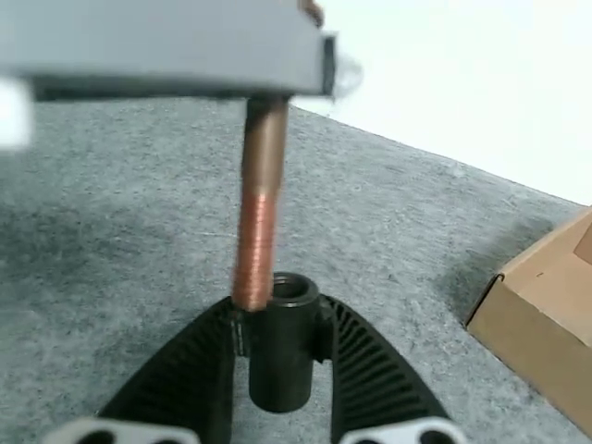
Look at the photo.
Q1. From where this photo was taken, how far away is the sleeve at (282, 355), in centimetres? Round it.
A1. Depth: 12 centimetres.

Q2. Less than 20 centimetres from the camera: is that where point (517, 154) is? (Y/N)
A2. N

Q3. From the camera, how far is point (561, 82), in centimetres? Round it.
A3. It's about 37 centimetres away.

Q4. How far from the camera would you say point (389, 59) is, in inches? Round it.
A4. 17 inches, roughly.

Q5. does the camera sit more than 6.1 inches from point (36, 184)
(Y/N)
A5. Y

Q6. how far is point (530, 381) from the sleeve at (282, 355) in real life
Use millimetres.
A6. It comes to 190 millimetres.

